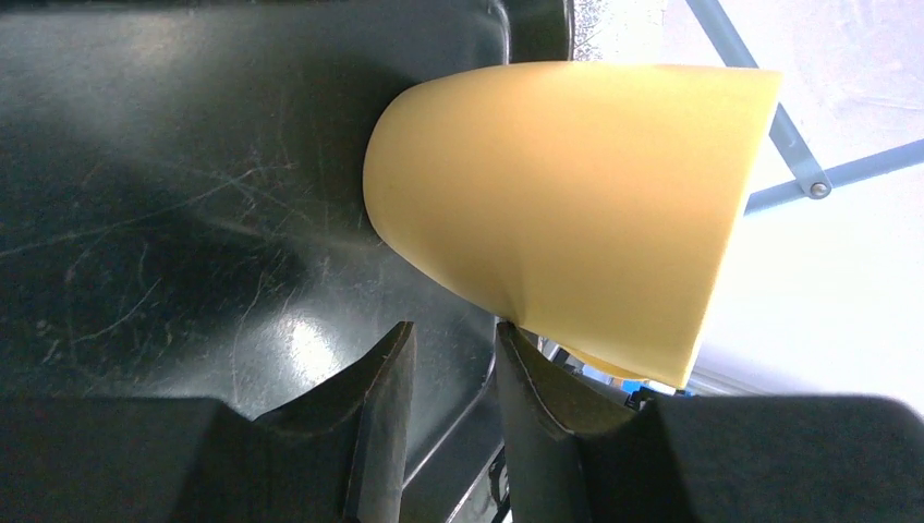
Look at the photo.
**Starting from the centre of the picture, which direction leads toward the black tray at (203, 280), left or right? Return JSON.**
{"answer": "left"}

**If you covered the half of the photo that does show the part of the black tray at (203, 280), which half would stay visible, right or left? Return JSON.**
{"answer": "right"}

